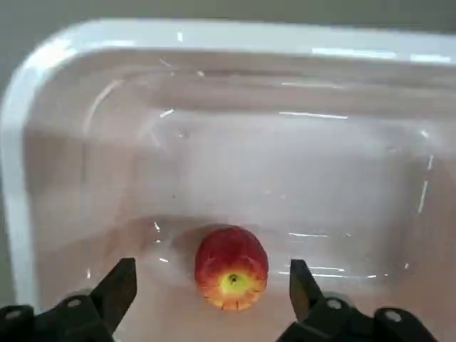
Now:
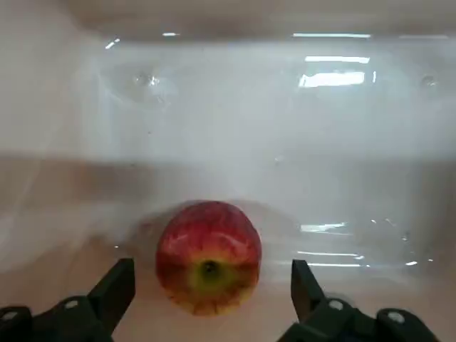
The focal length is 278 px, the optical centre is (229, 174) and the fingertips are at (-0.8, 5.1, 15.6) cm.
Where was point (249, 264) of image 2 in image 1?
[262, 277]
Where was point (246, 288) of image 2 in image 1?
[259, 292]
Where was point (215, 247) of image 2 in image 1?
[240, 265]
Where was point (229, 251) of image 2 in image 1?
[249, 268]
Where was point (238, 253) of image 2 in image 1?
[255, 269]
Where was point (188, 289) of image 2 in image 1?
[219, 292]
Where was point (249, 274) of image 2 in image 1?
[261, 283]
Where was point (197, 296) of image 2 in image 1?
[224, 297]
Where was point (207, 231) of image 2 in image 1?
[234, 254]
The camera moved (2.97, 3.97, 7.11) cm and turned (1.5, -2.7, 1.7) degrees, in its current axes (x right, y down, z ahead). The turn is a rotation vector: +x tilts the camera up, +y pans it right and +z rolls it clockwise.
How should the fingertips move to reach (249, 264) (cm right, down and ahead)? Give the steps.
Match in image 1: (262, 277)
Lens distortion: small
Corrected for the turn = (262, 277) rotated by (-1.5, 2.7, -1.7) degrees = (279, 285)
Shift in x = 279 - 249 = 30 px
Pixels from centre = 279 - 229 = 50 px
Depth = (focal length * move right - pixels from centre * move ahead) / shift = (278 * 2.97 - 50 * 7.11) / 30 = (825.66 - 355.5) / 30 = 470.16 / 30 = 15.7 cm
Right of the camera = (x - centre x) * depth / focal length = (249 - 229) * 15.7 / 278 = 1.1 cm
Down from the camera = (y - centre y) * depth / focal length = (264 - 174) * 15.7 / 278 = 5.1 cm
Offset = (right, down, depth) - fingertips = (1.1, 5.1, 15.7) - (-0.8, 5.1, 15.6) = (1.9, 0.0, 0.1) cm
Between the fingers? yes
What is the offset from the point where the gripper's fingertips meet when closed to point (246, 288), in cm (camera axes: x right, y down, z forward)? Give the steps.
Match in image 1: (259, 292)
Lens distortion: small
Corrected for the turn = (259, 292) rotated by (-1.5, 2.7, -1.7) degrees = (276, 300)
Shift in x = 276 - 246 = 30 px
Pixels from centre = 276 - 229 = 47 px
Depth = (focal length * move right - pixels from centre * move ahead) / shift = (278 * 2.97 - 47 * 7.11) / 30 = (825.66 - 334.17) / 30 = 491.49 / 30 = 16.4 cm
Right of the camera = (x - centre x) * depth / focal length = (246 - 229) * 16.4 / 278 = 1.0 cm
Down from the camera = (y - centre y) * depth / focal length = (288 - 174) * 16.4 / 278 = 6.7 cm
Offset = (right, down, depth) - fingertips = (1.0, 6.7, 16.4) - (-0.8, 5.1, 15.6) = (1.8, 1.6, 0.8) cm
Between the fingers? maybe
